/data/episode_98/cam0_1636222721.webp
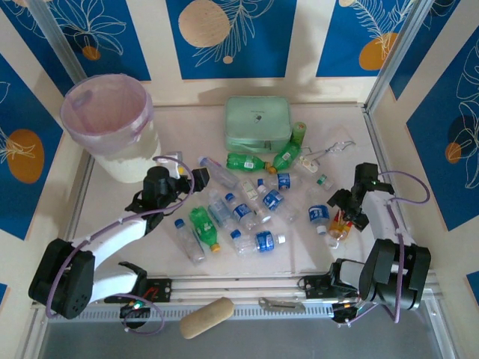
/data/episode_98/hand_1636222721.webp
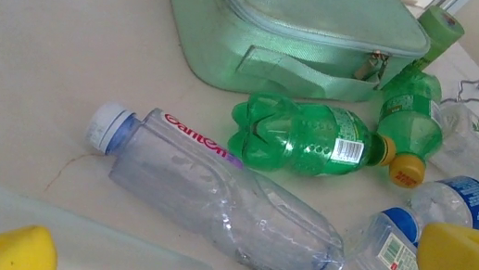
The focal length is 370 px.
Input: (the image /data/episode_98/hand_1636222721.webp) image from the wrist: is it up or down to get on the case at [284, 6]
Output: up
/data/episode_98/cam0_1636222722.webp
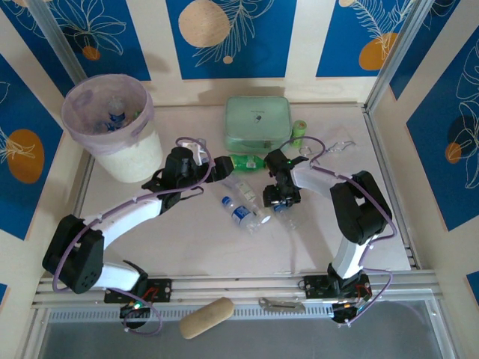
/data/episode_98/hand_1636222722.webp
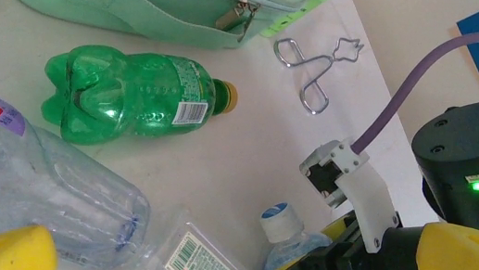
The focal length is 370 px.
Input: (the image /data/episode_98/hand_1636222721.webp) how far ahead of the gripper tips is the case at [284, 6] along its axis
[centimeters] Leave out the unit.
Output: 24.2
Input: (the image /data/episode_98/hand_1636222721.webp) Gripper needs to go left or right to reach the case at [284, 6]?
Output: right
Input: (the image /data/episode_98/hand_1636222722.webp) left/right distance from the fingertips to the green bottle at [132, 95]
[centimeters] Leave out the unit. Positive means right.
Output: -6.2
